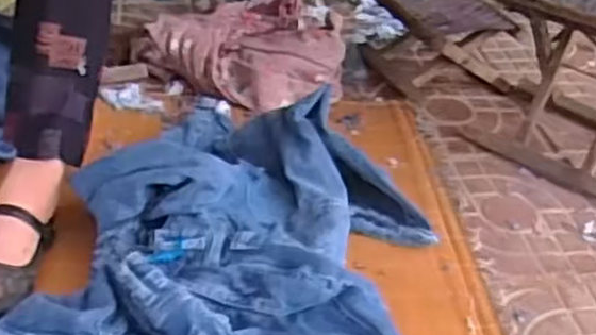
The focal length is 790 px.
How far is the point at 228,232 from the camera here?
1.11 m

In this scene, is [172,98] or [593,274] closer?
[593,274]

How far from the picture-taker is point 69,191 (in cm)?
119.3

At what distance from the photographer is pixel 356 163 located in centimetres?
124.8

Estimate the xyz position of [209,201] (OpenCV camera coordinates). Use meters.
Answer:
(-0.122, 0.046, 1.104)

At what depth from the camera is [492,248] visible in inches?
48.55

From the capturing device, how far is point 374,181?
1.25 meters

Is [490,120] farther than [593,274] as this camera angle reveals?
Yes

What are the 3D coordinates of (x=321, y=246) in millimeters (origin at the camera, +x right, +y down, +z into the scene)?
(34, 108, 1091)

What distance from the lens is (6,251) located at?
3.622 ft

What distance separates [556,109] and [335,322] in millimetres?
889

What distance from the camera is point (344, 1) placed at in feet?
6.97

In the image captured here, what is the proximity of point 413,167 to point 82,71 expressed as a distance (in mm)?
604

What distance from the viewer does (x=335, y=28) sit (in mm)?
1619

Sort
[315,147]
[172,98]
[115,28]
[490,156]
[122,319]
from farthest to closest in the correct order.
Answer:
1. [115,28]
2. [172,98]
3. [490,156]
4. [315,147]
5. [122,319]

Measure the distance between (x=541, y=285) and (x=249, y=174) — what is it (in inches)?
18.74

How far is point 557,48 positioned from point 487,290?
569 mm

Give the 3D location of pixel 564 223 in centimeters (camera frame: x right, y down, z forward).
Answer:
(45.1, 9.6, 130.9)

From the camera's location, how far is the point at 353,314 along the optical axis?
3.027 feet

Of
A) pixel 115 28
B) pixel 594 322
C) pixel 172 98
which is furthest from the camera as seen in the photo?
pixel 115 28

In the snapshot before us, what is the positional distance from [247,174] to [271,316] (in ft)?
1.04

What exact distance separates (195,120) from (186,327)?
637 millimetres

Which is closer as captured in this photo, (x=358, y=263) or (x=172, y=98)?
(x=358, y=263)
